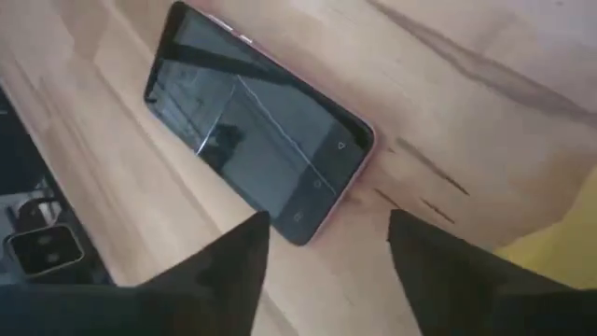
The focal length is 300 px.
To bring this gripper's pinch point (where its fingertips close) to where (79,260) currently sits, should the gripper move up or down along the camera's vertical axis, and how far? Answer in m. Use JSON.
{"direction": "down", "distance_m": 0.061}

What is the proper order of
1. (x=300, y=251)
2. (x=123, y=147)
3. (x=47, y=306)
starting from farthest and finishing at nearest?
(x=123, y=147), (x=300, y=251), (x=47, y=306)

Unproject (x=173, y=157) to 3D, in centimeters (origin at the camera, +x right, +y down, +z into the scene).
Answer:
(-8.6, -0.8, 20.6)

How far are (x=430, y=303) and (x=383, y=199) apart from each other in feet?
0.181

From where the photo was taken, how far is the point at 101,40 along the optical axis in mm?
240

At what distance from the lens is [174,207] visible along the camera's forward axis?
0.685ft

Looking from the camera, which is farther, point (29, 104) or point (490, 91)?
point (29, 104)

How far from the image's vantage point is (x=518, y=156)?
0.103 metres

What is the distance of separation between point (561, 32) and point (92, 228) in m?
0.343

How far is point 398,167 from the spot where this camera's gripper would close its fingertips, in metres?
0.039

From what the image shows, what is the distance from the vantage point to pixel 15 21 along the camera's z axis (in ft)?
1.051

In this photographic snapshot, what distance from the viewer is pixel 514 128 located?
10.3 centimetres

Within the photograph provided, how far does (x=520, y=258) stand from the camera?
105 mm

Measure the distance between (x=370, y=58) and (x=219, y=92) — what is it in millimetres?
86

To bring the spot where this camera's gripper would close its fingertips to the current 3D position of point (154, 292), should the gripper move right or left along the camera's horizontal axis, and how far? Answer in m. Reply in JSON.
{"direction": "left", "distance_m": 0.028}

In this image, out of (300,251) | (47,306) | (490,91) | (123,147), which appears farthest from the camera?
(123,147)

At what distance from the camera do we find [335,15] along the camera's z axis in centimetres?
13.5

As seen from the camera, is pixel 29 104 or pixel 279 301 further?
pixel 29 104

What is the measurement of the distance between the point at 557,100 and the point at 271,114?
0.113 meters

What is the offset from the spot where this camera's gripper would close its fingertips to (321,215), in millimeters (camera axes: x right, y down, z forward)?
(0, 3, 36)

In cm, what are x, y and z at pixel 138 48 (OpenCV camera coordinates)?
(-11.7, -8.8, 21.6)

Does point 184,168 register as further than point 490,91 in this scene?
Yes

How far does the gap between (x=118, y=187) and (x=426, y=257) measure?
249mm

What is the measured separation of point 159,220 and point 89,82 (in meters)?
0.142

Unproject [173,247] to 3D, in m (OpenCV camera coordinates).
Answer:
(-0.089, 0.055, 0.213)

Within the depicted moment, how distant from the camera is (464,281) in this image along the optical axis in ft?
0.215

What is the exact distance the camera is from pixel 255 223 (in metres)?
0.091
